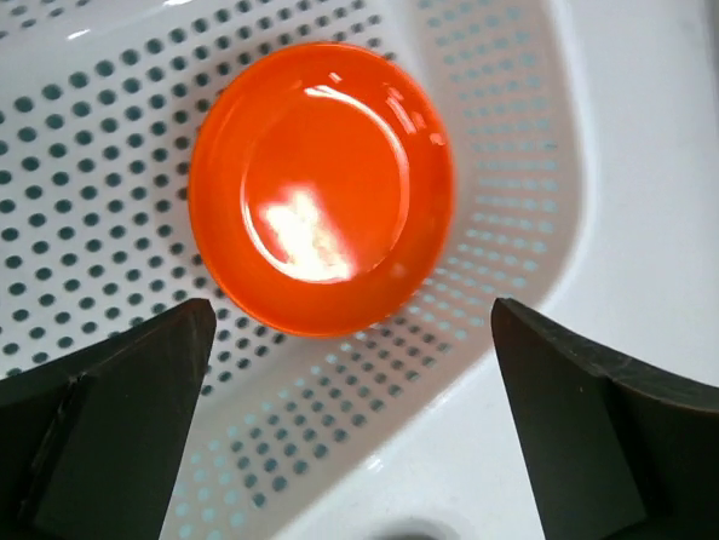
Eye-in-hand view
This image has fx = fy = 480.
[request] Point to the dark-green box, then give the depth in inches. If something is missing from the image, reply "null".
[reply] null
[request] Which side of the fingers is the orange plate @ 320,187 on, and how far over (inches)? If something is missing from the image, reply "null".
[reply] 0.8 in to the left
